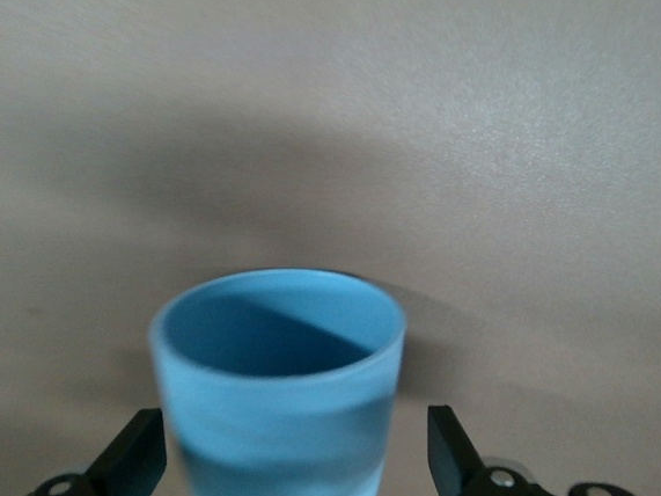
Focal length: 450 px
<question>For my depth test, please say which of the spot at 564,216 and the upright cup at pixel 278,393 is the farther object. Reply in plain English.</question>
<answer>For the spot at 564,216 versus the upright cup at pixel 278,393, the deeper object is the spot at 564,216.</answer>
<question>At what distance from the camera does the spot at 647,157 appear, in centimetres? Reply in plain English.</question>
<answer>The distance between the lens and the spot at 647,157 is 15.4cm.</answer>
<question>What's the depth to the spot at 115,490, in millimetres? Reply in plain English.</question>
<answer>In camera coordinates, the spot at 115,490 has a depth of 114mm.</answer>
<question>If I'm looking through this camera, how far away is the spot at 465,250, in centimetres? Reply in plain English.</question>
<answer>From the viewpoint of this photo, the spot at 465,250 is 16.6cm away.</answer>
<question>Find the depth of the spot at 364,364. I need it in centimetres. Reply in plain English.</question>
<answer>Relative to the camera, the spot at 364,364 sits at a depth of 12.6cm.</answer>
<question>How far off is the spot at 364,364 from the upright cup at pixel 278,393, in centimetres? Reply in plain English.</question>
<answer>The actual distance between the upright cup at pixel 278,393 and the spot at 364,364 is close to 2.6cm.</answer>
